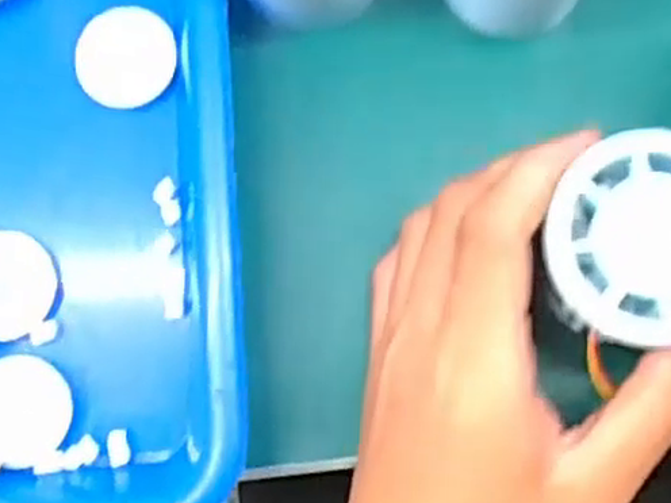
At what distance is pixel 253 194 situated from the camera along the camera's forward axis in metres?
0.319

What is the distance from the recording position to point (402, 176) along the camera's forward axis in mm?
338

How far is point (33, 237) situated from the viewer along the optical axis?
1.005 ft

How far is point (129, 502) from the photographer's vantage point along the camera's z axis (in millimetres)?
302

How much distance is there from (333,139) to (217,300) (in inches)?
3.19

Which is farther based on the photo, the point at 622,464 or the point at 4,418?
the point at 4,418

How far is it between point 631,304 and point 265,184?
5.12 inches

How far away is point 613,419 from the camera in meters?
0.249

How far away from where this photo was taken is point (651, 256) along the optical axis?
252 mm

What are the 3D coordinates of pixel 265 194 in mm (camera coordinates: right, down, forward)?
(-23, -20, 321)

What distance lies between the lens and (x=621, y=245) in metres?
0.252

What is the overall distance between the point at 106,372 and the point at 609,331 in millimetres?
156

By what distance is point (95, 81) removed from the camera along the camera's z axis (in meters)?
0.310

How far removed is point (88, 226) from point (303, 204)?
71mm

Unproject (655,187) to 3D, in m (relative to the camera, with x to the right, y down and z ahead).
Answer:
(0.087, -0.018, 0.255)

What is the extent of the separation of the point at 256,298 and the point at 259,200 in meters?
0.033

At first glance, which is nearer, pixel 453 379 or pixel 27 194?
pixel 453 379

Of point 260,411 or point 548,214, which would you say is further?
point 260,411

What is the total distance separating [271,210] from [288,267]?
0.066ft

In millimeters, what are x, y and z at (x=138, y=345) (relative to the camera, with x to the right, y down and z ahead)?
(-62, 30, 306)

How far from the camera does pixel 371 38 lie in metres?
0.337
